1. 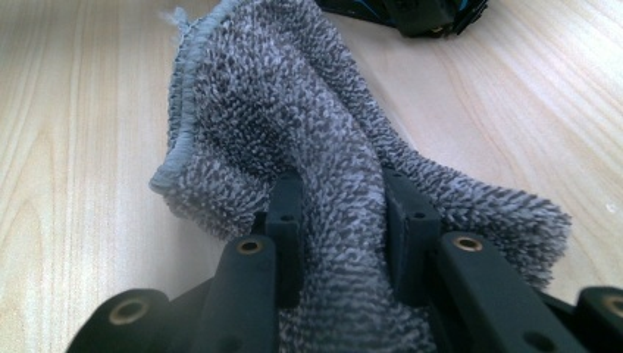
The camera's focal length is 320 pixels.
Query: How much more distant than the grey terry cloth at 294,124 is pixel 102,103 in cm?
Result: 6.9 cm
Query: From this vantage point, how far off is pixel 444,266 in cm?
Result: 6.5 cm
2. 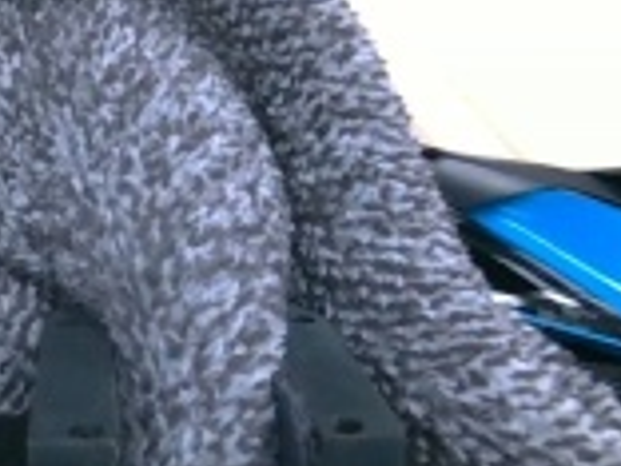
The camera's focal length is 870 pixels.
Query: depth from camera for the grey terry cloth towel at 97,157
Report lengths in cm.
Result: 8.4 cm
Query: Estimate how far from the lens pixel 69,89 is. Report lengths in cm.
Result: 8.7 cm
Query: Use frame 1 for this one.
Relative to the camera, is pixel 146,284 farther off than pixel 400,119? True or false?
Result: false
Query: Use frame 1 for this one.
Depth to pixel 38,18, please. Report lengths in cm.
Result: 21.4 cm
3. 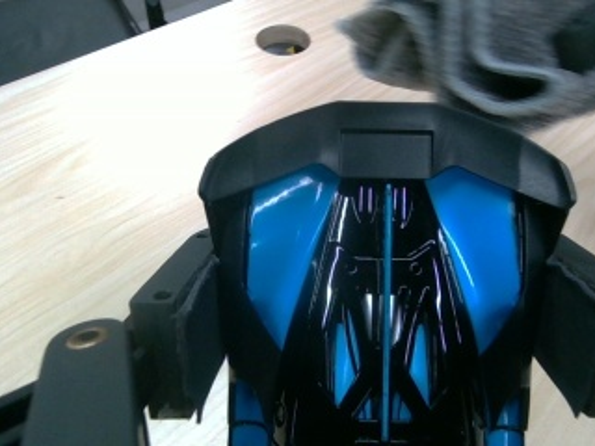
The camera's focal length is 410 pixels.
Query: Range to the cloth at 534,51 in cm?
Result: 15.0 cm
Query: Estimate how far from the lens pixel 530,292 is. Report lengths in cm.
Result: 7.4 cm
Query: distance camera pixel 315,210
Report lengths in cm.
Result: 7.8 cm
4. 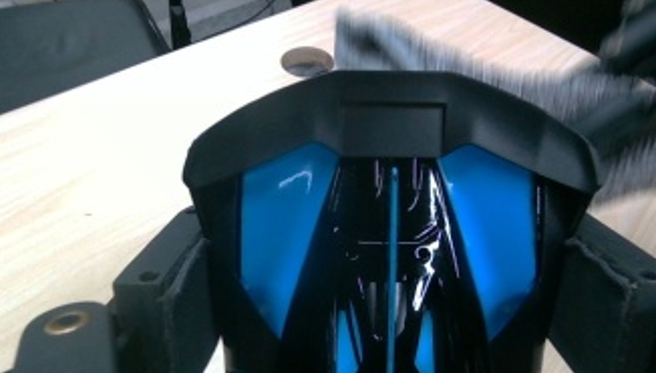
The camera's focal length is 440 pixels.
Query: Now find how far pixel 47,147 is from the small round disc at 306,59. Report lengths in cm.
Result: 22.5 cm
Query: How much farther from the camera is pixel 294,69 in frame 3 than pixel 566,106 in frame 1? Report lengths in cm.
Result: 21.0 cm
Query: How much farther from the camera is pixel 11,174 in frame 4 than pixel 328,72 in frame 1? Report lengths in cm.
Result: 18.5 cm
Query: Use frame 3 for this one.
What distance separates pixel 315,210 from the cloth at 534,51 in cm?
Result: 13.3 cm
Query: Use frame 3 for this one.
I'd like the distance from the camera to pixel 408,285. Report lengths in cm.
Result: 7.6 cm
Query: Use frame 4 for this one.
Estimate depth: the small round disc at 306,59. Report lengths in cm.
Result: 41.2 cm
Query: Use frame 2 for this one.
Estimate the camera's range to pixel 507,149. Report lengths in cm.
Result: 19.0 cm
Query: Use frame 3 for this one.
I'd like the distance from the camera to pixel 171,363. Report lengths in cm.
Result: 6.7 cm
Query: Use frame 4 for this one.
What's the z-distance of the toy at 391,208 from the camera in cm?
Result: 7.0 cm
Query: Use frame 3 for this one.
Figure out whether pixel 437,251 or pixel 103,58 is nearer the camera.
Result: pixel 437,251
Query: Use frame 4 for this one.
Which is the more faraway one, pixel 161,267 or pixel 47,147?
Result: pixel 47,147
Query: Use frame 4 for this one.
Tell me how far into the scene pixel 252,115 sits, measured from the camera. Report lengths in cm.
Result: 7.4 cm
